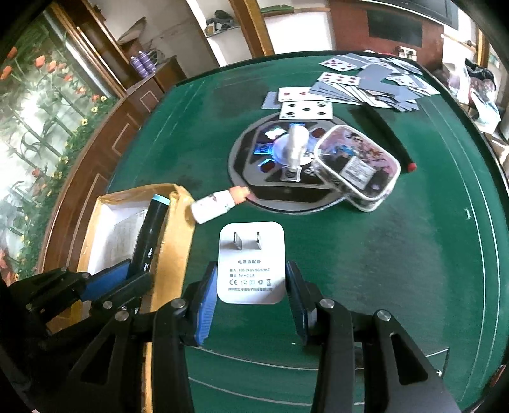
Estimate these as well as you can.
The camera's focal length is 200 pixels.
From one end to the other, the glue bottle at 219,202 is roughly 7.1 centimeters.
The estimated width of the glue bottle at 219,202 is 2.6 centimeters.
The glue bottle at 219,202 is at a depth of 21.9 centimeters.
